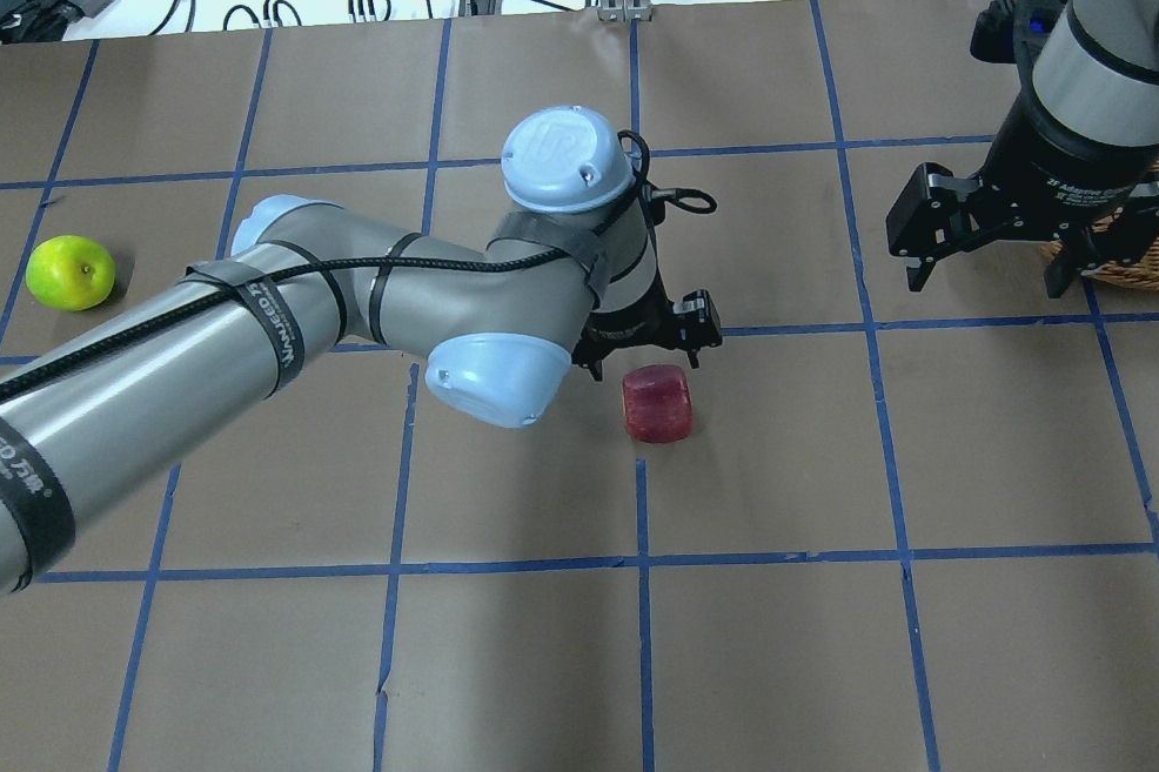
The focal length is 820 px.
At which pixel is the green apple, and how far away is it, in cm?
(69, 274), 87.4 cm
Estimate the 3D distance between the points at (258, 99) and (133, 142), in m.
0.164
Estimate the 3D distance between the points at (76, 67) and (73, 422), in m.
0.992
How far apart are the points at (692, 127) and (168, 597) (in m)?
0.757
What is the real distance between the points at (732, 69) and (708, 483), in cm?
53.2
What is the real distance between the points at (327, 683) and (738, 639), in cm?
38.0
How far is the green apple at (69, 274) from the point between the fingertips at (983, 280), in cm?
89.1
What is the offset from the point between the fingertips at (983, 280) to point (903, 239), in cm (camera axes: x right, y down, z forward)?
-7.3, -2.1, -5.3
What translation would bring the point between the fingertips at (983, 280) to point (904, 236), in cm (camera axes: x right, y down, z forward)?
-7.3, -2.2, -5.5
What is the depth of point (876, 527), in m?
0.787
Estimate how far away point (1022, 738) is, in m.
0.708
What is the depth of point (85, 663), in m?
0.771
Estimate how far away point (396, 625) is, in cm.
77.2
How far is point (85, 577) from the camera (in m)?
0.805
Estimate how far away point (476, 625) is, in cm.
76.8
